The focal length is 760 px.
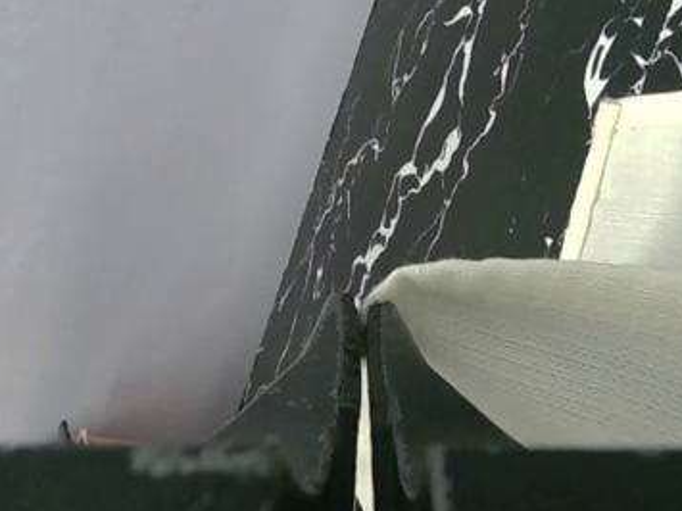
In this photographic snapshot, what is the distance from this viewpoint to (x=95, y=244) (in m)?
0.492

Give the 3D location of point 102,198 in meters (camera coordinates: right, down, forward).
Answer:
(-0.150, -0.036, 0.481)

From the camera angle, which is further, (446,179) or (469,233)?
(446,179)

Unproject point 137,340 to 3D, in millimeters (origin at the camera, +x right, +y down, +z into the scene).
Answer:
(-140, 58, 527)

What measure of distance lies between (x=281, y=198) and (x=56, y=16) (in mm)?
173

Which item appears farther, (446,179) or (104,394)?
(104,394)

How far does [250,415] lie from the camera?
9.1cm

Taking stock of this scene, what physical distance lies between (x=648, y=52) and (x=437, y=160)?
121 mm

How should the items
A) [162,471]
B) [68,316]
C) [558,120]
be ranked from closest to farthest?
[162,471] < [558,120] < [68,316]

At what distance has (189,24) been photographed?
1.487ft

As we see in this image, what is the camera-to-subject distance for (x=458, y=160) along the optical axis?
0.311 meters

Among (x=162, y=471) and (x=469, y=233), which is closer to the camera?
(x=162, y=471)

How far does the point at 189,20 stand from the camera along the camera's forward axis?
45.3cm

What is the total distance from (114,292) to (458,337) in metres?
0.402

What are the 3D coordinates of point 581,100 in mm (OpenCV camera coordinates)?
(80, -52, 246)

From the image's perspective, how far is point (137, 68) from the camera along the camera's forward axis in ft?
1.494

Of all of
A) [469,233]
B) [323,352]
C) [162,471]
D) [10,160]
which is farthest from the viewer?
[10,160]

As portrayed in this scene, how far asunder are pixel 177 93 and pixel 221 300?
148mm

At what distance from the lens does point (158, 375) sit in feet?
1.773

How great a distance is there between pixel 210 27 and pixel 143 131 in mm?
77

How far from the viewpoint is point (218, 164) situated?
0.493m

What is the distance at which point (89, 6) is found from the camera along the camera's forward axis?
434 mm

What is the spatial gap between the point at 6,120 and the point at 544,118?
327 millimetres
